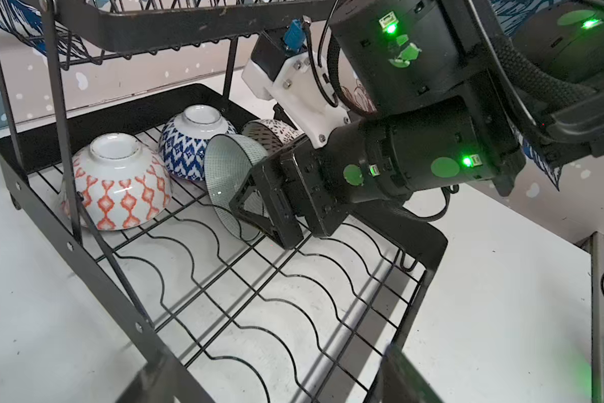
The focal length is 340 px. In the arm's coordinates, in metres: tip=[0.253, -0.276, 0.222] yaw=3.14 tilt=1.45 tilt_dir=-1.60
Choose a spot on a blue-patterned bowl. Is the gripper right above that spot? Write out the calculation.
Blue-patterned bowl: at (200, 122)
Going straight down, the gripper lands: below the image
Offset right in the image ≈ -0.068 m
Offset up in the image ≈ 0.328 m
Image right, in the arm's axes = (cos(yaw), sin(yaw)) = (cos(3.14), sin(3.14)) = (-1.000, 0.002)
Image up, in the arm's axes = (-sin(yaw), cos(yaw)) = (-0.002, -1.000)
Move = offset right × image right + offset up × image up = -0.068 × (-1.000, 0.002) + 0.328 × (-0.002, -1.000) = (0.067, -0.328) m
Target = tip + move = (0.253, -0.276) + (0.067, -0.328) = (0.320, -0.604) m
Distance to move = √(0.067² + (-0.328)²) = 0.335 m
Lined up (within 0.02 m)? 0.335 ≥ 0.02, so no
